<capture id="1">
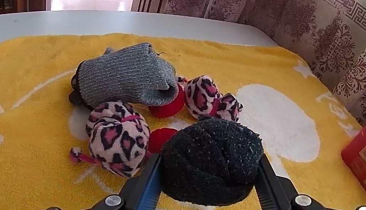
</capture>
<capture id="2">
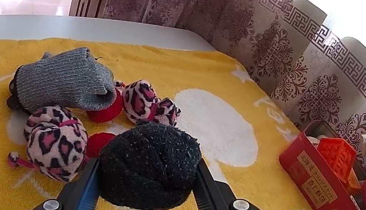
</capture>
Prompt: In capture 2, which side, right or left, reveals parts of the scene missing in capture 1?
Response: right

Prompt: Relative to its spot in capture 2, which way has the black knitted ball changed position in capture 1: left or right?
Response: right

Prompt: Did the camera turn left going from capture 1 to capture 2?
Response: no

